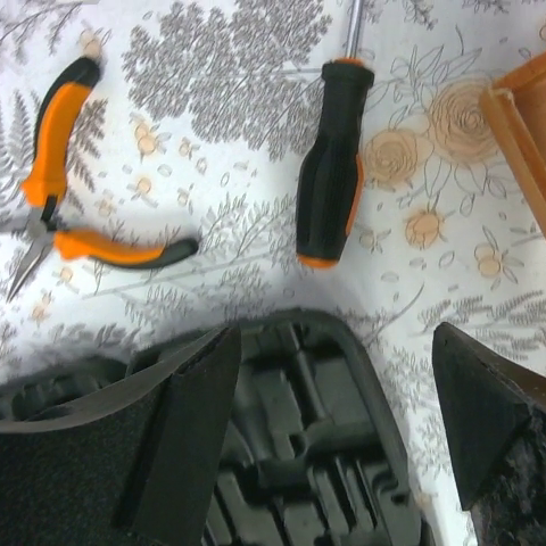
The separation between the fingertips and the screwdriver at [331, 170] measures 8.8 cm.
